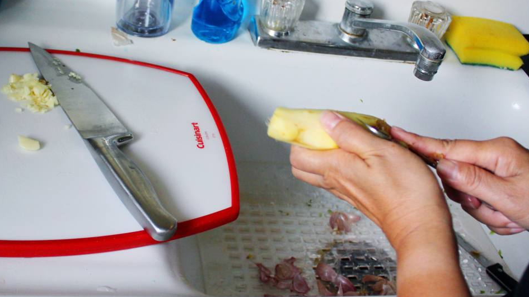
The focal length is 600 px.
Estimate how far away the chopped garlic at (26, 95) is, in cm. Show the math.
Endpoints: (9, 75), (55, 107)
Physical size ≈ 5.7 cm
Apparent size = √((55 − 9)² + (107 − 75)²) = 56 px
Depth = focal length × physical size / apparent size = 600 × 5.7 / 56 = 61.1 cm
